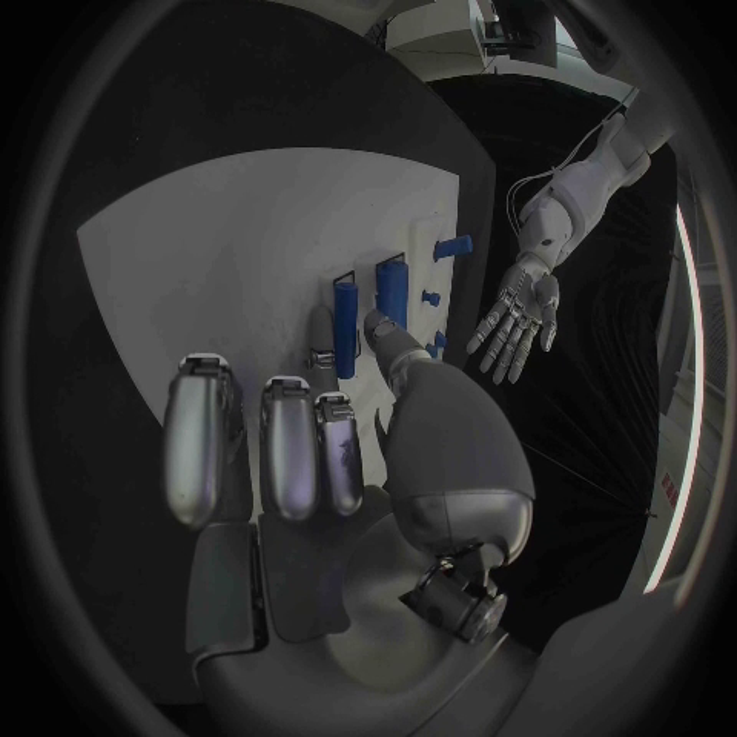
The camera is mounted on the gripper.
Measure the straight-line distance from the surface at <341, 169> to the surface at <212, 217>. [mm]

Approx. 94 millimetres.

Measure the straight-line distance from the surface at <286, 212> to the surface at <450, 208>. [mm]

Approx. 278 millimetres.

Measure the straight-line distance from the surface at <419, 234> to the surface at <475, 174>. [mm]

Approx. 299 millimetres.

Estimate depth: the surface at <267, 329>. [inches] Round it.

Approx. 5 inches.

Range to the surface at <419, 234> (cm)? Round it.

Approx. 22 centimetres.

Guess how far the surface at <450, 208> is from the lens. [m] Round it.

Approx. 0.28 metres.

